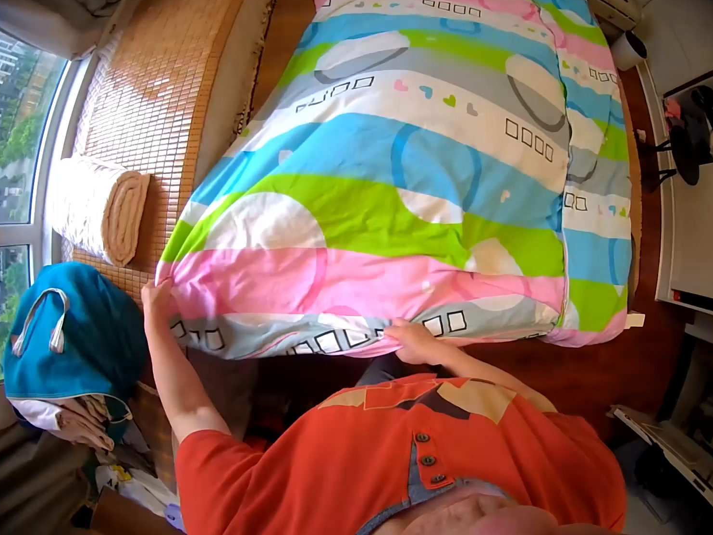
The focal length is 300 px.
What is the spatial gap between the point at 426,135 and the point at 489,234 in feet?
0.95

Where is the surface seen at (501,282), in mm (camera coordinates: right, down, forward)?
(367, 36, 687)

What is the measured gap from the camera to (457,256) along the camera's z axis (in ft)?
2.07

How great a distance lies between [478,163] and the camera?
607mm

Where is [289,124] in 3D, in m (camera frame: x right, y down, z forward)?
(-0.162, -0.349, 0.650)

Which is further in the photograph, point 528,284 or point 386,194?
point 528,284

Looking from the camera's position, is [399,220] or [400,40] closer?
[399,220]

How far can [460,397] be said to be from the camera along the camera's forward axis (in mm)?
299

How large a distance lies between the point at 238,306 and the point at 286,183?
0.28 m

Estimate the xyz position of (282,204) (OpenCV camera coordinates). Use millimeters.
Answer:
(-147, -125, 565)

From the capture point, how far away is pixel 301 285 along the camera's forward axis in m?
0.63

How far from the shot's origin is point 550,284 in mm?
681

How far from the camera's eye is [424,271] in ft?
2.07

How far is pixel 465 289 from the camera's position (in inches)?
26.94

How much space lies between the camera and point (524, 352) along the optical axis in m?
1.91

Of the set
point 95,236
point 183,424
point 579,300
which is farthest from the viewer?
point 579,300

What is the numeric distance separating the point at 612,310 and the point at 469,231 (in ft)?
1.90

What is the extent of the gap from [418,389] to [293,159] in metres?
0.48

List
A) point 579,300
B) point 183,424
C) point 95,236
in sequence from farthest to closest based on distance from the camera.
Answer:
1. point 579,300
2. point 95,236
3. point 183,424

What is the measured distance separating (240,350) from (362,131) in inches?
20.51

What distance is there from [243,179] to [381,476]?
2.013ft

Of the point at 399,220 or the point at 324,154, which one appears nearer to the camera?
the point at 324,154

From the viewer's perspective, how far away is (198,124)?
588 mm
